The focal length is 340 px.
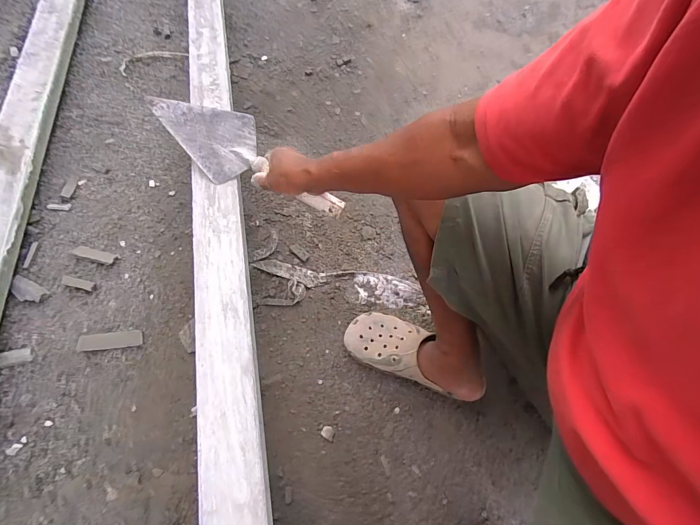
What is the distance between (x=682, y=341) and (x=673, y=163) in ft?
0.345

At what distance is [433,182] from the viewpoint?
1.236 feet

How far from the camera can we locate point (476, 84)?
96.4 centimetres

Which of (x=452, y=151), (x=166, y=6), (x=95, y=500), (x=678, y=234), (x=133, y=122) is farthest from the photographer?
(x=166, y=6)

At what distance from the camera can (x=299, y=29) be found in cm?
110.8

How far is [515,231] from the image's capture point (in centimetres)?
44.2

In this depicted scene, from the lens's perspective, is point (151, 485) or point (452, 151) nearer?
point (452, 151)

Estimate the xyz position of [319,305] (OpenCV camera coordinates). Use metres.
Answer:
(-0.067, 0.094, 0.745)

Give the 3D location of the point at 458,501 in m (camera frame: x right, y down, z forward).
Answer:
(0.195, 0.429, 0.614)

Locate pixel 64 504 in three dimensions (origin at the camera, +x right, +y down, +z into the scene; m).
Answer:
(-0.461, 0.391, 0.554)

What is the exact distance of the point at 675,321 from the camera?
20.7 cm

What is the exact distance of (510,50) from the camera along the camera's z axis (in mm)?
1023

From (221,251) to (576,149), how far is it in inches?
18.98

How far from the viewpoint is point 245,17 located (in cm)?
113.1

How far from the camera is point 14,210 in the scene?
702 millimetres

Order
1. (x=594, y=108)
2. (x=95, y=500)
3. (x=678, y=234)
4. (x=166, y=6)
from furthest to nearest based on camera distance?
(x=166, y=6), (x=95, y=500), (x=594, y=108), (x=678, y=234)

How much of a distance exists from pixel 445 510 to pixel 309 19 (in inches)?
54.34

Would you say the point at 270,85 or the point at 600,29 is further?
the point at 270,85

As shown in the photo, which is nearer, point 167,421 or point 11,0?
point 167,421

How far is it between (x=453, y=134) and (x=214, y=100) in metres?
0.570

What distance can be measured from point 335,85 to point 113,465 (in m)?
1.034

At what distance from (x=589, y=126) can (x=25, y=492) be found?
90.3 cm

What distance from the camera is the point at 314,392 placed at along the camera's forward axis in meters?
0.669
